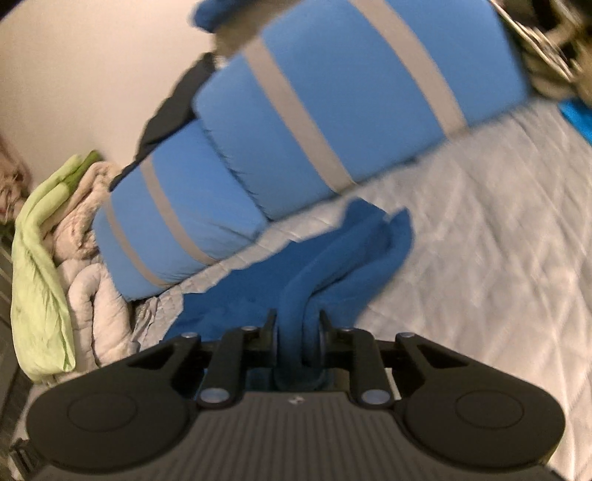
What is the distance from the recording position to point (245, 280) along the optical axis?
0.445 metres

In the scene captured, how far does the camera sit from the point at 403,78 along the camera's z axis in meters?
0.308

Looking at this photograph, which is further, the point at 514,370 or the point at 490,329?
the point at 490,329

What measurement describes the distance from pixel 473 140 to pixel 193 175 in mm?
503

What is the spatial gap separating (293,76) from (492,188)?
0.317 metres

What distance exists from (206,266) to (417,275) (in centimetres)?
51.0

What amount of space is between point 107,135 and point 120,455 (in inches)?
45.90

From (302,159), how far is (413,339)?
38.8cm

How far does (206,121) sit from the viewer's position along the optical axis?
452mm

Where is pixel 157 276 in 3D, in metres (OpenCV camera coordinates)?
(-0.366, 0.068, 0.667)

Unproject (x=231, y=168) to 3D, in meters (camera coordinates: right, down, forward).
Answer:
(-0.118, -0.152, 0.487)

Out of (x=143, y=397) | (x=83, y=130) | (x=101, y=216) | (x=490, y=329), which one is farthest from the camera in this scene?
(x=83, y=130)

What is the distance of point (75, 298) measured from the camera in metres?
0.592

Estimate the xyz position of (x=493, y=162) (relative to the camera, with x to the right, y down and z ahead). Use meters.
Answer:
(0.241, -0.107, 0.257)

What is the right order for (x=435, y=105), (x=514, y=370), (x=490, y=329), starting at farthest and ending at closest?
(x=435, y=105)
(x=490, y=329)
(x=514, y=370)

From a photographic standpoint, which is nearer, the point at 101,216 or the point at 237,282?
the point at 237,282

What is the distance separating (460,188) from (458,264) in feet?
0.341

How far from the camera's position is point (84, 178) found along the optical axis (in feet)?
2.512

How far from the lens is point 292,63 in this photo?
34.8 centimetres

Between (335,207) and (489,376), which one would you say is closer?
(489,376)

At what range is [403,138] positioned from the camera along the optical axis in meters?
0.361

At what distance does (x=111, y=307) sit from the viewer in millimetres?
665

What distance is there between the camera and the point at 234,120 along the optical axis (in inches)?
16.92
